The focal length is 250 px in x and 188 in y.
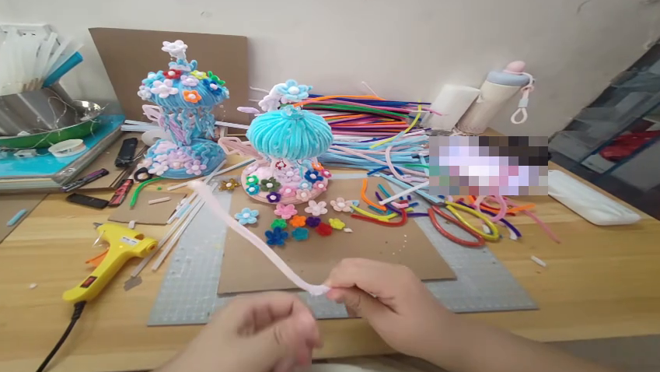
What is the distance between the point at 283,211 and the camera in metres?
0.414

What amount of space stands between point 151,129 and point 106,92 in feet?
0.498

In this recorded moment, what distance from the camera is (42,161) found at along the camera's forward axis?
0.372 m

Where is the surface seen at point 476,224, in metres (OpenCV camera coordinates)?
(0.226, 0.074, 0.464)

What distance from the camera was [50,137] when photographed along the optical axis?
346 millimetres

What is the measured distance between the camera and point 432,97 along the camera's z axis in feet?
2.185

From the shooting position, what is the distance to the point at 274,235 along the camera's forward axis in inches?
14.76

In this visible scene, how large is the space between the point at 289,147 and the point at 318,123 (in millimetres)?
61

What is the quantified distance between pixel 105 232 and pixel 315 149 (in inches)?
13.36

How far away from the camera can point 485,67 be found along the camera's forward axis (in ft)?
2.045

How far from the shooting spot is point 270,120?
0.915ft

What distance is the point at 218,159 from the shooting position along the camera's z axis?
48.6 cm

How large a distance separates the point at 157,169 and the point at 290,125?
12.82 inches

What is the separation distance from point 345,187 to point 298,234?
15.4 cm

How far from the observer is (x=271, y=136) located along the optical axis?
10.69 inches

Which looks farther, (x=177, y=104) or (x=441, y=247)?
(x=441, y=247)

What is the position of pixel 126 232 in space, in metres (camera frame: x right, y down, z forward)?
(-0.293, 0.092, 0.332)

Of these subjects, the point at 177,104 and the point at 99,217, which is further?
the point at 99,217

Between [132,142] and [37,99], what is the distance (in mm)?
183

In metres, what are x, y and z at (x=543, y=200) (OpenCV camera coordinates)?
(0.379, 0.025, 0.539)
